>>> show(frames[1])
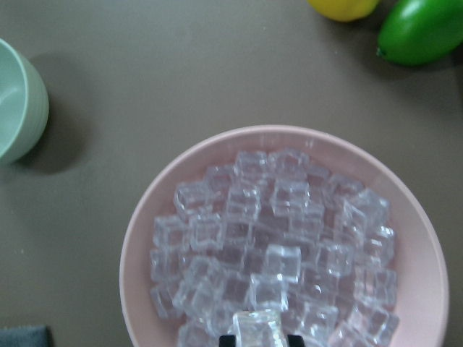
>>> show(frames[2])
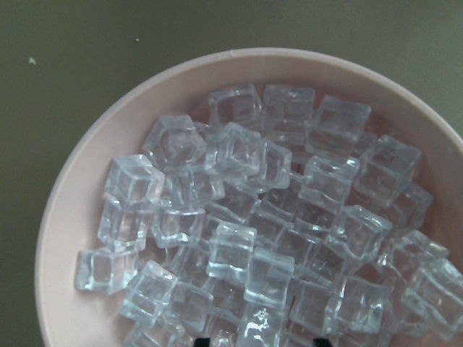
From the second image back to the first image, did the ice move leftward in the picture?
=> no
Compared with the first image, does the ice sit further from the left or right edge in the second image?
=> right
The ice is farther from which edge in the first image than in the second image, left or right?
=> left
